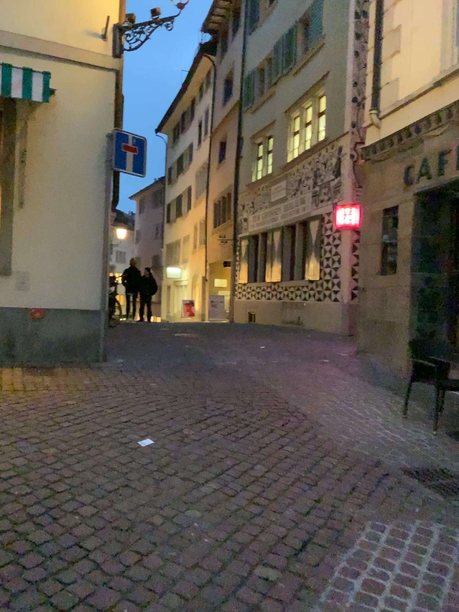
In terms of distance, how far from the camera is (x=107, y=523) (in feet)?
8.50

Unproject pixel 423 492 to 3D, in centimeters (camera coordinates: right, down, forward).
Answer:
(131, 130, 341)

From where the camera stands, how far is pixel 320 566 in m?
2.41

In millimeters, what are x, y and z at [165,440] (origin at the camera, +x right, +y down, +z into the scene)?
(-486, 1073, 3875)

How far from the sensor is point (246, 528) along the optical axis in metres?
2.70

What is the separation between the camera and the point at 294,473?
3.49 meters

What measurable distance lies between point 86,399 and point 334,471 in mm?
2374

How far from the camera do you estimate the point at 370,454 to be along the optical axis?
4.03 meters

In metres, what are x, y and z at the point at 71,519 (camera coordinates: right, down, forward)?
(-0.80, 1.13, 2.60)

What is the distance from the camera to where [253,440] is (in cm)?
408

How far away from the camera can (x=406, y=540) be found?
2717 millimetres

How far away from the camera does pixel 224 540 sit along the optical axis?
2.57 metres

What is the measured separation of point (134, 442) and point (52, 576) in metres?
1.60

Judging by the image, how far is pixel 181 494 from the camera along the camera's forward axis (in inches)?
118
